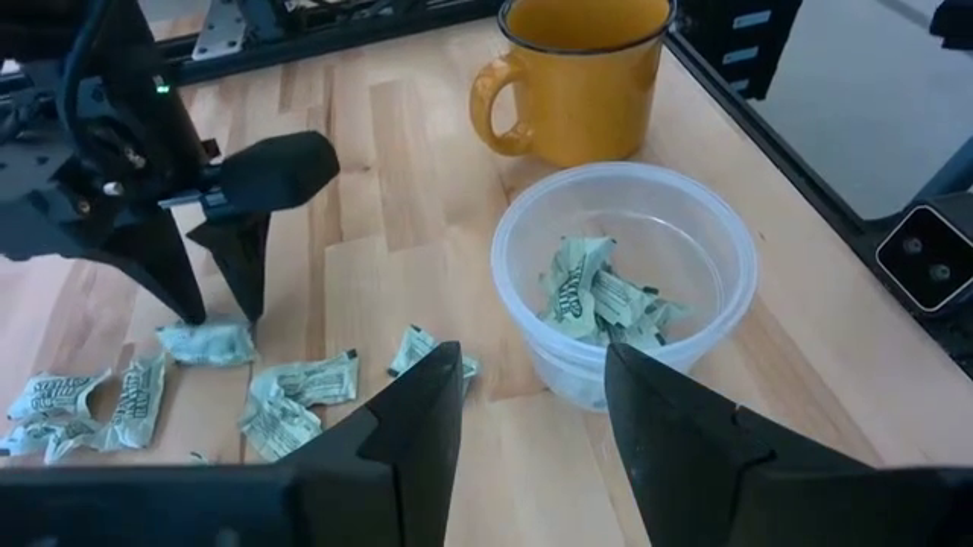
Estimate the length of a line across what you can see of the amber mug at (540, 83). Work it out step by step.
Physical size ≈ 11.7 cm
Opposite edges: (475, 83), (654, 83)
Size in the image = 654 - 475 = 179 px
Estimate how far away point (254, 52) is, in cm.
49.0
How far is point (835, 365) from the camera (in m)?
0.249
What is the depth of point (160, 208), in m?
0.285
